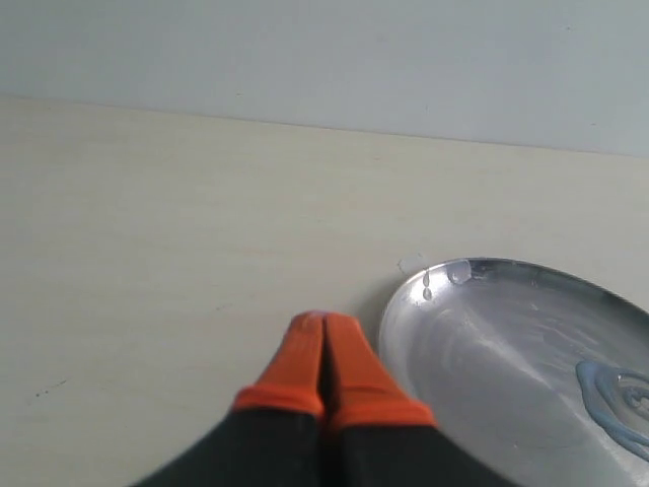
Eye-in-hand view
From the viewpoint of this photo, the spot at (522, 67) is 64.5 cm away.
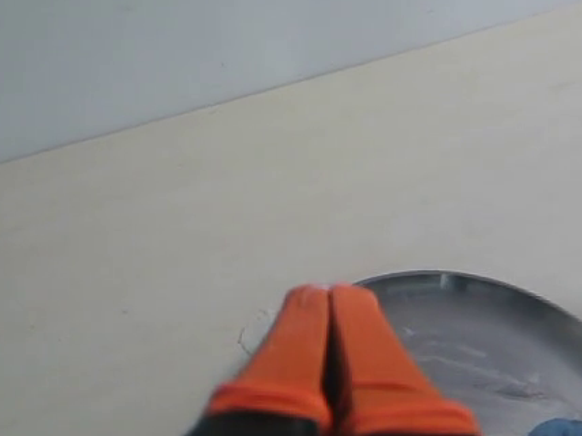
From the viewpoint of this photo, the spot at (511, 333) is 45.5 cm away.
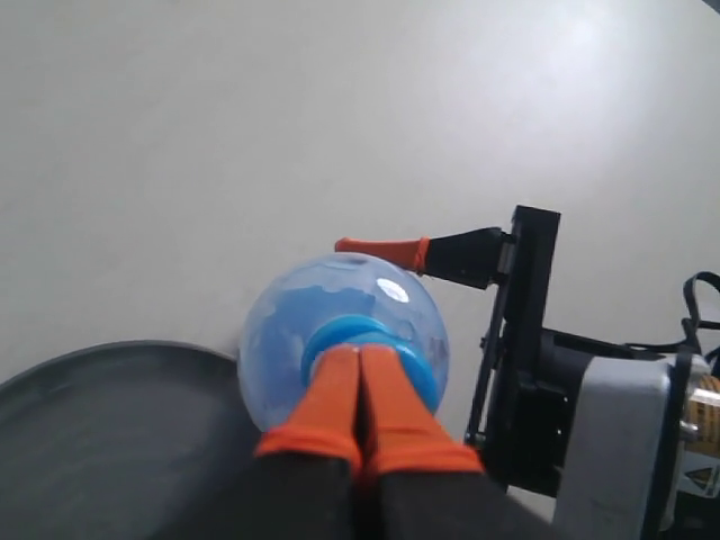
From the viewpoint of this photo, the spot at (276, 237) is 41.0 cm away.
